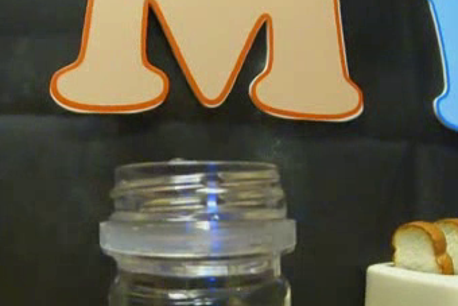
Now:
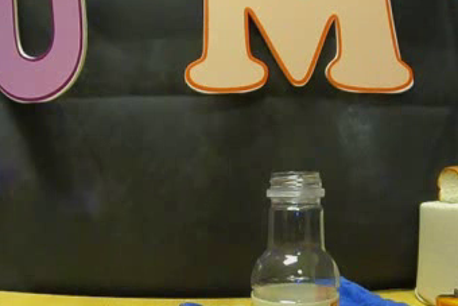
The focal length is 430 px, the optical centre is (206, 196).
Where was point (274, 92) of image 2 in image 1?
[176, 114]
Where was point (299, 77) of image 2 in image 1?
[213, 95]
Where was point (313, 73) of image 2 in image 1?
[232, 90]
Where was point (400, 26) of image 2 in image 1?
[350, 35]
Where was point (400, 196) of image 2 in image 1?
[338, 254]
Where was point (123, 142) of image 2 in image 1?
out of view
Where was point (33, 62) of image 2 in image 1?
out of view
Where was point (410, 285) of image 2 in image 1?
out of view
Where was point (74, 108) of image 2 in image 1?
out of view
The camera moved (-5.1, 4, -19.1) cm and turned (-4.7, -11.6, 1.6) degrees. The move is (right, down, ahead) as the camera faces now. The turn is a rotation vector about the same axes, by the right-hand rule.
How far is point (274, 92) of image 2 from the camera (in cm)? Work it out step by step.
Same point in image 1: (176, 114)
Lens distortion: too large to triangulate
Depth: about 65.5 cm
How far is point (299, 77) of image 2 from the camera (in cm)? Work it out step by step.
Same point in image 1: (213, 95)
Lens distortion: too large to triangulate
Depth: about 63.8 cm
